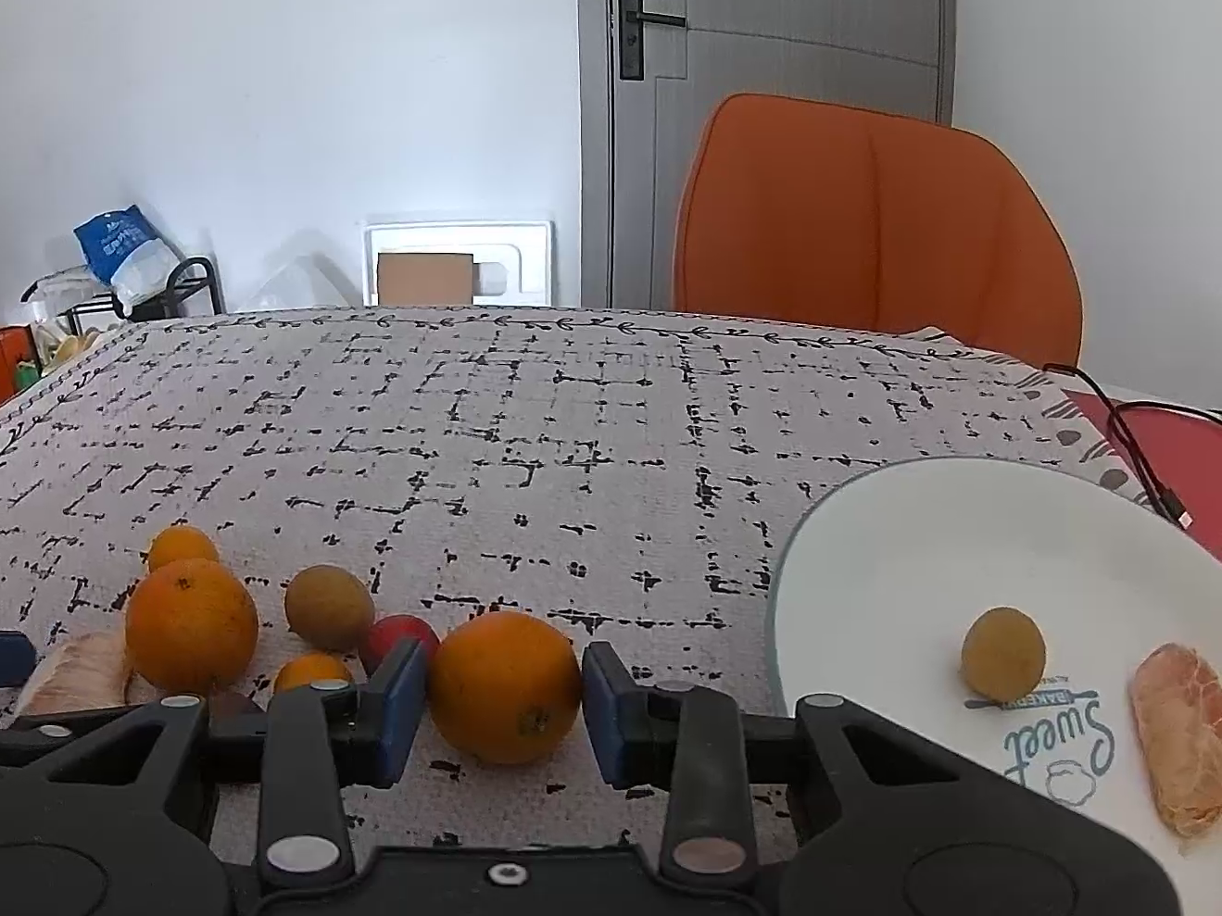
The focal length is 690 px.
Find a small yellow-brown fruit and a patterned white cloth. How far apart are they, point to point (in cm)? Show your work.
Small yellow-brown fruit: pixel (326, 604), depth: about 19.6 cm
Patterned white cloth: pixel (604, 474), depth: about 27.3 cm
Gap across the image: about 9.9 cm
Depth gap = 27.3 - 19.6 = 7.7 cm
Total distance = sqrt(gap across the image^2 + depth gap^2) = sqrt(9.9^2 + 7.7^2) = 12.5 cm
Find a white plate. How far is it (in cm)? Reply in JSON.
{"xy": [892, 566], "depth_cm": 19.1}
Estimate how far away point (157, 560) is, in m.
0.21
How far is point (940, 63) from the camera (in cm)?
115.0
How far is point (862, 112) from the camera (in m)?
0.61
